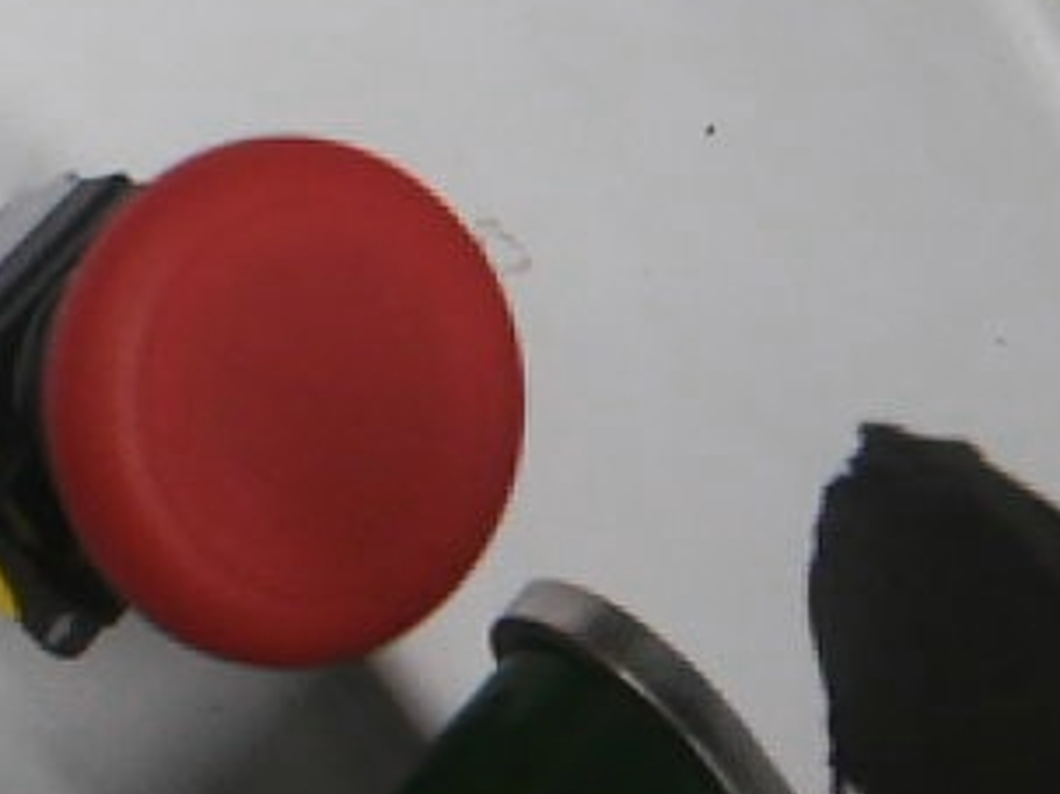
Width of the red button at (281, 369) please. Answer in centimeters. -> About 3.8 cm.
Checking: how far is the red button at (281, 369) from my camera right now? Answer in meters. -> Estimated at 0.125 m.
